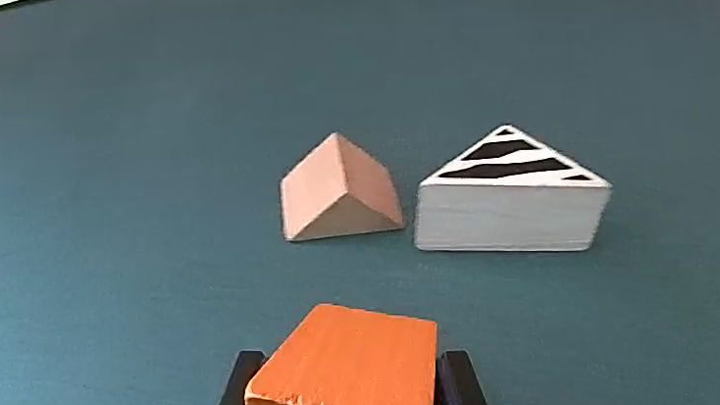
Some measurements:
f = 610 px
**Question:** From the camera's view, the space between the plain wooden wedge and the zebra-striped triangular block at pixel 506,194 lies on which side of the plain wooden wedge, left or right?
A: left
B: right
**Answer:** B

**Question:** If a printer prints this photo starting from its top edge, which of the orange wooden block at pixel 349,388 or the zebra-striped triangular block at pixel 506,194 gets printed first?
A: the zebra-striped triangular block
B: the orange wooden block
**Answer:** A

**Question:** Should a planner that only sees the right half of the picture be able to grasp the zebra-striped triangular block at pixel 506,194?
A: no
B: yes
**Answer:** B

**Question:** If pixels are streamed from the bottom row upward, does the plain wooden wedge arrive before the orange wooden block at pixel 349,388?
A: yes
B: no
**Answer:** B

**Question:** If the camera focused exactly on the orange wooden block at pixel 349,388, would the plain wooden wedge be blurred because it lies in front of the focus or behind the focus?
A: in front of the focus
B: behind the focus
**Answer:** B

